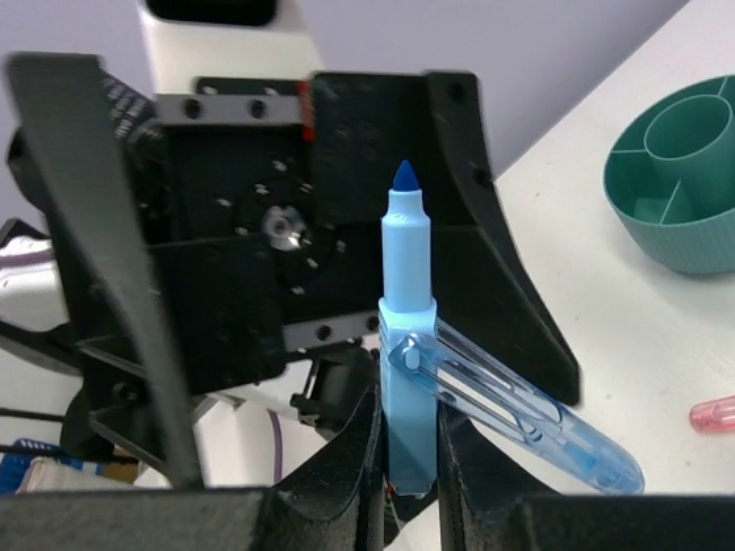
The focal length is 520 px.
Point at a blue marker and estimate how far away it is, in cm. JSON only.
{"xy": [406, 305], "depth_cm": 11.1}
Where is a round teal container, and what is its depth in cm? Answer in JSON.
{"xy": [711, 176], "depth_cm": 38.7}
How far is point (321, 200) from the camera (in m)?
0.17
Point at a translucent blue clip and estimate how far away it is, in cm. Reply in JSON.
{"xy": [442, 362], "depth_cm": 11.6}
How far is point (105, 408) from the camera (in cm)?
14.7
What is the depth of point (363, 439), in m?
0.10
